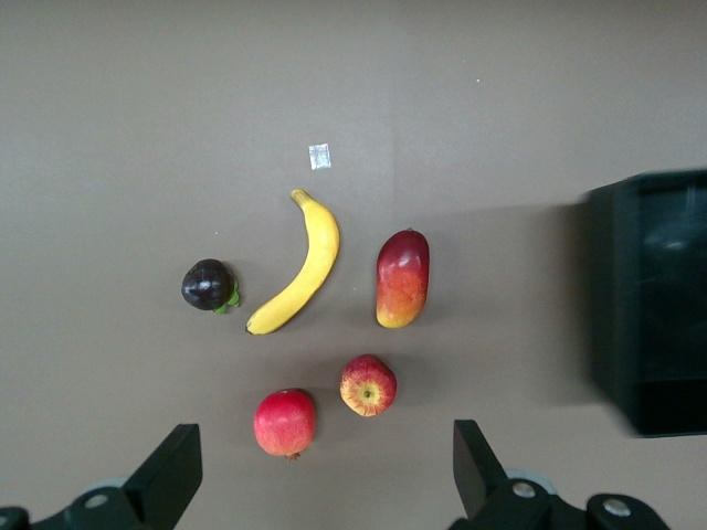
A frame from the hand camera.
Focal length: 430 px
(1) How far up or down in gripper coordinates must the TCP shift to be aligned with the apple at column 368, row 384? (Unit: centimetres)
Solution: down by 10.5 cm
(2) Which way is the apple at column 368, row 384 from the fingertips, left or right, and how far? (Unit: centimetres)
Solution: right by 2.3 cm
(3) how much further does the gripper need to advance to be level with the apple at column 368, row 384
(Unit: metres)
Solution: 0.338 m
